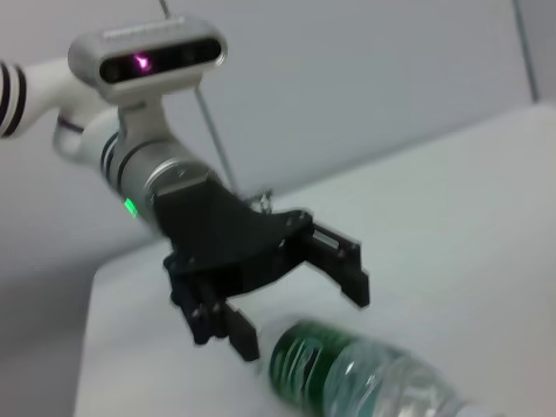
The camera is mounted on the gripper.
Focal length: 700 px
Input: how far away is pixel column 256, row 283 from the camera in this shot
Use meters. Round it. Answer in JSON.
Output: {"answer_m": 0.39}
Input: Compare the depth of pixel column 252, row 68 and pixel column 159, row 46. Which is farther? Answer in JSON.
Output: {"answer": "pixel column 252, row 68"}
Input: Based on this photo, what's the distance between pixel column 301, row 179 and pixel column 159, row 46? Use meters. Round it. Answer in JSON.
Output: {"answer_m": 0.52}
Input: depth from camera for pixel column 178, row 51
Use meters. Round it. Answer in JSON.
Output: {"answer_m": 0.40}
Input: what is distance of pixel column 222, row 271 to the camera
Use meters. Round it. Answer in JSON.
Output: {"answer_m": 0.38}
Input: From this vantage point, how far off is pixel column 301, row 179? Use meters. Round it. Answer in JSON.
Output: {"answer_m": 0.91}
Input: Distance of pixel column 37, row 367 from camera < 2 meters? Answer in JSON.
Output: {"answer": true}
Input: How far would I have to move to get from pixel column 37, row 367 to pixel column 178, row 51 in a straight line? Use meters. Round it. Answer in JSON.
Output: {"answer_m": 0.62}
